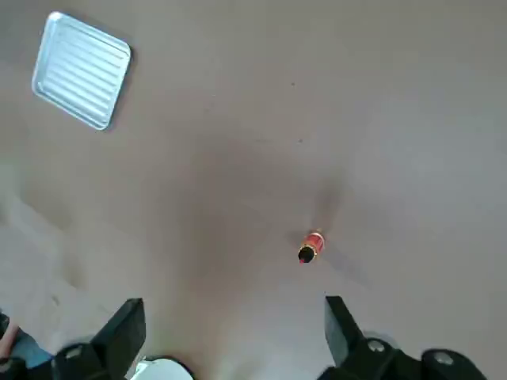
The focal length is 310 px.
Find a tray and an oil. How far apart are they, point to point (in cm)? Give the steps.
Tray: pixel (81, 70), depth ≈ 70.1 cm
Oil: pixel (310, 245), depth ≈ 47.8 cm
Offset across the image ≈ 60.9 cm
Depth offset = 70.1 − 47.8 = 22.3 cm
Distance = √(offset across the image² + depth offset²) = √(60.9² + 22.3²) = 64.9 cm
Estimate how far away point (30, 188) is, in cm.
80.0
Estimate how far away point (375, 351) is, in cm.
9.2
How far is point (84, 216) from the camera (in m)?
0.744
